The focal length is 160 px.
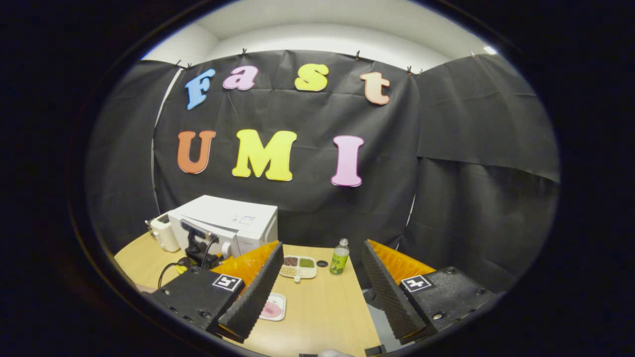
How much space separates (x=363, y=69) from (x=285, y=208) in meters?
1.11

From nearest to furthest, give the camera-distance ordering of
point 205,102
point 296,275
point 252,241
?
1. point 252,241
2. point 296,275
3. point 205,102

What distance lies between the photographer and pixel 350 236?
0.89 metres

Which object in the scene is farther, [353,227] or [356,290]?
[353,227]

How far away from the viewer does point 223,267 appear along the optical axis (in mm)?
82

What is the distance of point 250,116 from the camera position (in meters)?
0.78

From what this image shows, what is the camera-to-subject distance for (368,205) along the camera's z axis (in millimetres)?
868

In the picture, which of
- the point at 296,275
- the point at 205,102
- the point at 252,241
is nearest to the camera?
the point at 252,241

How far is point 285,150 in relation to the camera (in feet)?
2.72

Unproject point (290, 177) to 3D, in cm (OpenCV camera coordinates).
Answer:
(-15.8, -2.8, 84.1)

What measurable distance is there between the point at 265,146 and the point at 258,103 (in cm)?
30.3

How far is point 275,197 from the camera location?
33.20 inches

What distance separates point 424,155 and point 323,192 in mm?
649

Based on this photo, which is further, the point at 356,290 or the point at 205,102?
the point at 205,102

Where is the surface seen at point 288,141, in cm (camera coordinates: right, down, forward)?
(-17.3, -25.2, 82.4)

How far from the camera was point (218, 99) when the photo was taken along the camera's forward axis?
0.69m

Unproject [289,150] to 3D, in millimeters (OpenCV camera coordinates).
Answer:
(-166, -189, 829)

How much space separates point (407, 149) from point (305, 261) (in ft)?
2.88

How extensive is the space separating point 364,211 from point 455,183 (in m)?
0.55

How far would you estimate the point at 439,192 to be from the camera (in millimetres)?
671

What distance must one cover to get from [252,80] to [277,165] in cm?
65.6

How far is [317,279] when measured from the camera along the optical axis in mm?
518

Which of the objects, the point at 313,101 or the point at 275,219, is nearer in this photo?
the point at 275,219
